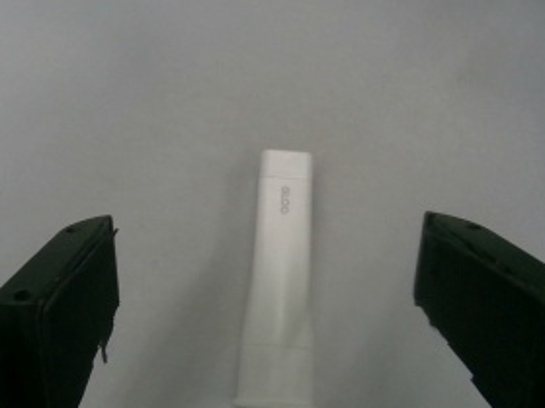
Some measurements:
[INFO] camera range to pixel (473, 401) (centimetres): 15
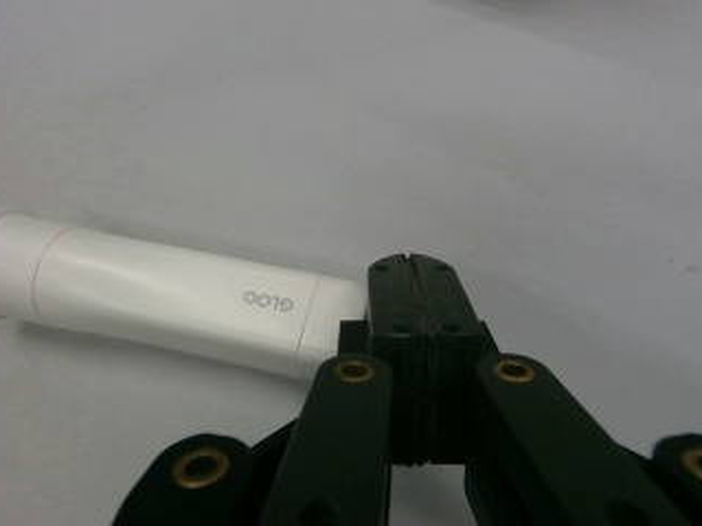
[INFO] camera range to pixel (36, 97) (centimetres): 16
